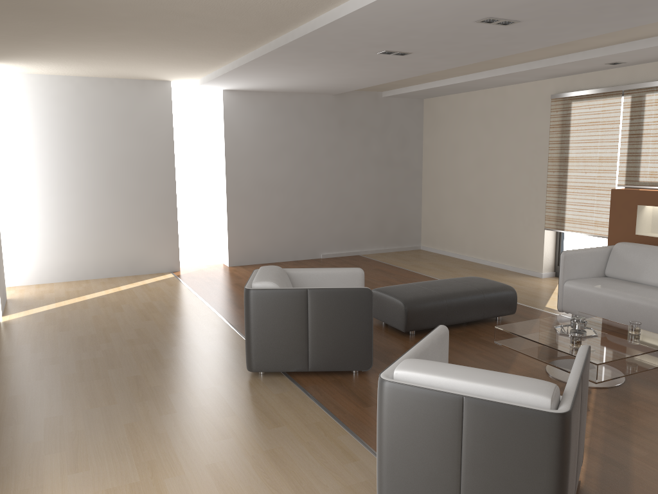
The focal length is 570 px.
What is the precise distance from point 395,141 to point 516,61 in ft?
10.5

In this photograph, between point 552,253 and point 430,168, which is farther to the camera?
point 430,168

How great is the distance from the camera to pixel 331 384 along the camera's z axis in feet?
13.1

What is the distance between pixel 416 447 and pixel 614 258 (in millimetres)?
4232

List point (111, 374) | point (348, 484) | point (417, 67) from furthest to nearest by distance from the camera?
1. point (417, 67)
2. point (111, 374)
3. point (348, 484)

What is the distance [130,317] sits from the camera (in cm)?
570

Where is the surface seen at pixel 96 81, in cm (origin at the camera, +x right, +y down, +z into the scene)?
(-295, -210, 723)

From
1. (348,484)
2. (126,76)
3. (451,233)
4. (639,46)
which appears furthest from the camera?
(451,233)

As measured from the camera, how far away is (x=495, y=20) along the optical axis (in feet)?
13.2

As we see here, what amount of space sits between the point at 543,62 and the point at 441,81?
1.78m

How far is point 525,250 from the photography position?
763cm

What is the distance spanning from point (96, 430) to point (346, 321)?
1.72 m

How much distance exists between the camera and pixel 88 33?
4.73 m

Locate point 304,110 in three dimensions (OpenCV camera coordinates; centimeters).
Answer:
(-36, -204, 852)

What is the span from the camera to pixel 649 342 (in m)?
3.90

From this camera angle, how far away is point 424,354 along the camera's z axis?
275cm

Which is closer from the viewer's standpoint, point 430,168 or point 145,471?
point 145,471

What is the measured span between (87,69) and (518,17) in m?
4.90

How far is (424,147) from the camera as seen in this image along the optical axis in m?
9.51

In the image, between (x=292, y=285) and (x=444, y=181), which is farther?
(x=444, y=181)

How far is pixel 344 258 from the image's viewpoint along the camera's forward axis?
29.3 feet

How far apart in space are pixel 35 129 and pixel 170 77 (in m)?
1.76

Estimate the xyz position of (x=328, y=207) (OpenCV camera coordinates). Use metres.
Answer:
(-0.02, -0.62, 8.92)
